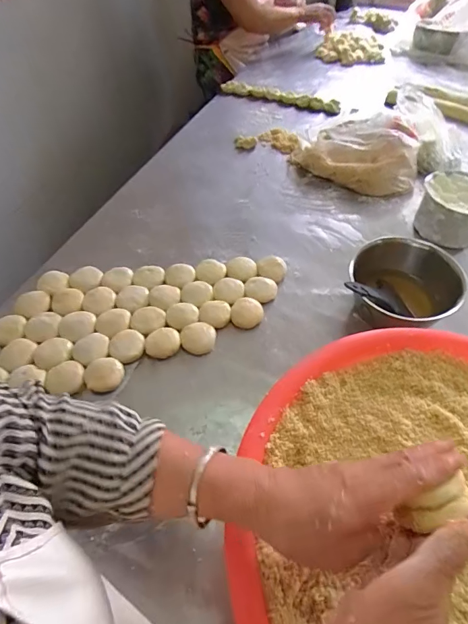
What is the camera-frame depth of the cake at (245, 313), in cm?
65.9
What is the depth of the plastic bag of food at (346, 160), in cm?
85.6
